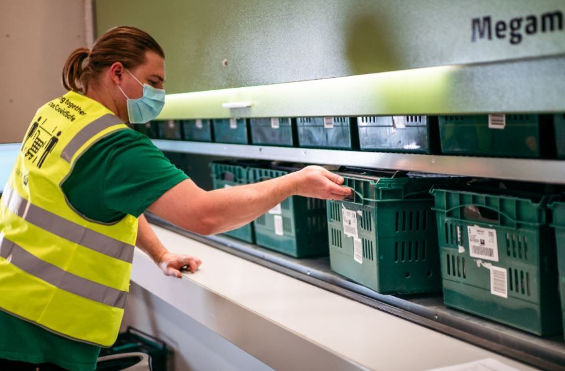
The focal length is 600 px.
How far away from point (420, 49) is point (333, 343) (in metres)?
0.82

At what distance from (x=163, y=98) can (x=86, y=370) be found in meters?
0.93

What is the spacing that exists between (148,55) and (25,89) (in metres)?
2.05

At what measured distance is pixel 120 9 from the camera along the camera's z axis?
3.50 meters

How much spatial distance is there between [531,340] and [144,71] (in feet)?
4.54

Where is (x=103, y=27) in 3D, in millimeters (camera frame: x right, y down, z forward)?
(-1112, -979, 3736)

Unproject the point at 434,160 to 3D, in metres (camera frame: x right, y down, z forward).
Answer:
(0.44, -0.07, 1.73)

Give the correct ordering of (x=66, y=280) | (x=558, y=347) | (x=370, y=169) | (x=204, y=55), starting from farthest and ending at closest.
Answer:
1. (x=204, y=55)
2. (x=370, y=169)
3. (x=66, y=280)
4. (x=558, y=347)

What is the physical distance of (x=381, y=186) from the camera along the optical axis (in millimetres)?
1957

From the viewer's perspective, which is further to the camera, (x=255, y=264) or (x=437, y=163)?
(x=255, y=264)

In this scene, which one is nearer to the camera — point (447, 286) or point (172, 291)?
point (447, 286)

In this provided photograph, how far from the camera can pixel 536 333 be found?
1570 millimetres

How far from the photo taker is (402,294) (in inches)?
80.4

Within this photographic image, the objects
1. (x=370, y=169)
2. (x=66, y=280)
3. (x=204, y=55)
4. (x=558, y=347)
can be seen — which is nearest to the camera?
(x=558, y=347)

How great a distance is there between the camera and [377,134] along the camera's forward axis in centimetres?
203

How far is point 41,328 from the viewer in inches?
72.9

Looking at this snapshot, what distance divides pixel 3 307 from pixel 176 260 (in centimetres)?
79

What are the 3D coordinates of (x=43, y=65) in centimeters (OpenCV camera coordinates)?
(-146, -73, 368)

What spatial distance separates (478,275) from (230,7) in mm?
1480

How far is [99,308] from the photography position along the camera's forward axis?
6.23 ft

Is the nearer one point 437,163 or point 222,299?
point 437,163

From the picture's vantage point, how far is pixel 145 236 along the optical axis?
2564 millimetres

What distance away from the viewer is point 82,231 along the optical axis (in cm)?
181
